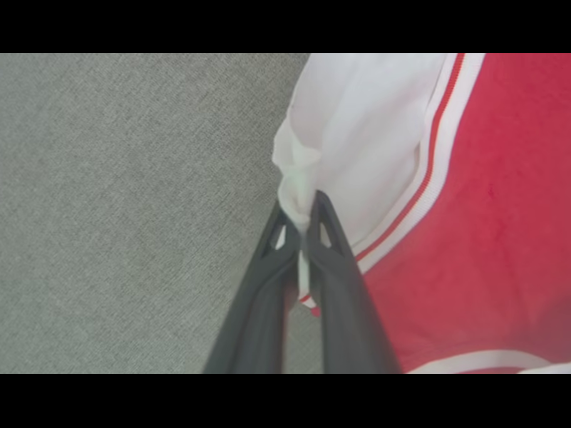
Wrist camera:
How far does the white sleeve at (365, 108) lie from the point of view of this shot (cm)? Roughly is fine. roughly 15 cm
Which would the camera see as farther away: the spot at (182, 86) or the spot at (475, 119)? the spot at (182, 86)
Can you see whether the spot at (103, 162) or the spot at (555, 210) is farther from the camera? the spot at (103, 162)
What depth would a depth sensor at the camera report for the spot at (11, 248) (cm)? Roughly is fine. roughly 24 cm
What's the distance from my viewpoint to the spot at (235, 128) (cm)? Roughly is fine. roughly 19 cm
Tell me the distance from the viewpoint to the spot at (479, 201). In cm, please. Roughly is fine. roughly 17 cm
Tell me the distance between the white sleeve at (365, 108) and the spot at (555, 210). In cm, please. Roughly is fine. roughly 11 cm
